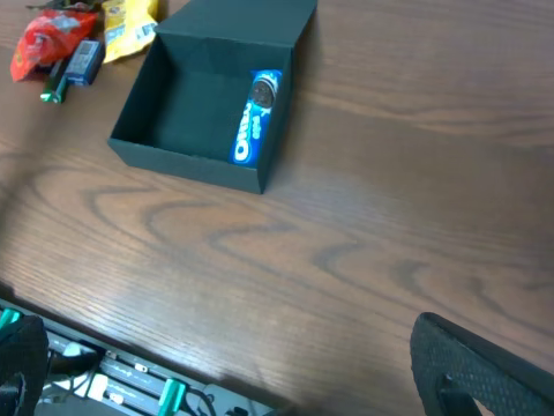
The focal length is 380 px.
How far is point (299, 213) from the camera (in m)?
0.482
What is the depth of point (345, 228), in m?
0.466
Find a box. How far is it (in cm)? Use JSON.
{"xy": [225, 38], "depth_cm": 49.9}
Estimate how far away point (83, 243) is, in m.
0.517
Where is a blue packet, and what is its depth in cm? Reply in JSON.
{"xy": [267, 79], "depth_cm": 50.5}
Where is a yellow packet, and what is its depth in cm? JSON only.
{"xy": [130, 23], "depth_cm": 58.9}
